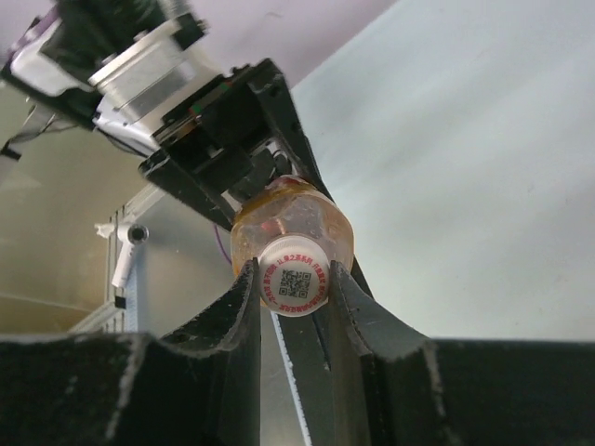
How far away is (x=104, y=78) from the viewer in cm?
17.4

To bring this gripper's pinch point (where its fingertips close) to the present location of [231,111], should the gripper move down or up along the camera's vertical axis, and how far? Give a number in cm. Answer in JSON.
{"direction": "up", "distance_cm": 9.3}

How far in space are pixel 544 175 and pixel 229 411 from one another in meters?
0.485

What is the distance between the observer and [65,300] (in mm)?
1419

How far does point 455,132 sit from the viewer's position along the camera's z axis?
521mm

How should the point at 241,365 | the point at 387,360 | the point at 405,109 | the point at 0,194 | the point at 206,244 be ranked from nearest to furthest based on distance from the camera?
the point at 387,360
the point at 241,365
the point at 405,109
the point at 206,244
the point at 0,194

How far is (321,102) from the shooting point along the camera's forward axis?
70.8 centimetres

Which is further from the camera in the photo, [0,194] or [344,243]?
[0,194]

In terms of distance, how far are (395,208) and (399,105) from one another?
18.6cm

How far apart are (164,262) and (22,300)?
0.946m

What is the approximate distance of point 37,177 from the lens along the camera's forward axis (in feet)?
3.027

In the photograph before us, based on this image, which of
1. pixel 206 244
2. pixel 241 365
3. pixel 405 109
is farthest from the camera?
pixel 206 244

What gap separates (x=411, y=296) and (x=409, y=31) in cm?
47.7

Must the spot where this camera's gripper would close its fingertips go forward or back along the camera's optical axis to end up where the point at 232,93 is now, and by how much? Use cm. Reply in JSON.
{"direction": "forward", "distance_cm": 8.2}

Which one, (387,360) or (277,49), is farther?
(277,49)

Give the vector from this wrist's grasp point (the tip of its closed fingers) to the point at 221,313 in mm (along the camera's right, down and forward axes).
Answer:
(-19, 5, -58)

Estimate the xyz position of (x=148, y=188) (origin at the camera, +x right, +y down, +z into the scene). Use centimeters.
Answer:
(-41.1, -10.0, 97.1)

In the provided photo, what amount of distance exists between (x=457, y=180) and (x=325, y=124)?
0.925 ft

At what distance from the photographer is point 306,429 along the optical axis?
0.481 metres

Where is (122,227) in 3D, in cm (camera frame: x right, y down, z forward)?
(-43.4, 0.4, 87.6)

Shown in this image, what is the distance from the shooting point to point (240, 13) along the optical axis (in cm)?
68.3

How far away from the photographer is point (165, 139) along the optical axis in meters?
0.233

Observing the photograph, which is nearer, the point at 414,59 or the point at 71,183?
the point at 414,59

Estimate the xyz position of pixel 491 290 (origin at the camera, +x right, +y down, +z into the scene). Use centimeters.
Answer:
(22.0, 7.5, 41.9)

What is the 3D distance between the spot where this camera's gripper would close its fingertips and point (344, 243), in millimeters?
46

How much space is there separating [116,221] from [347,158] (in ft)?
2.375

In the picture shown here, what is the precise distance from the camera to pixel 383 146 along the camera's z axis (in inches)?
22.96
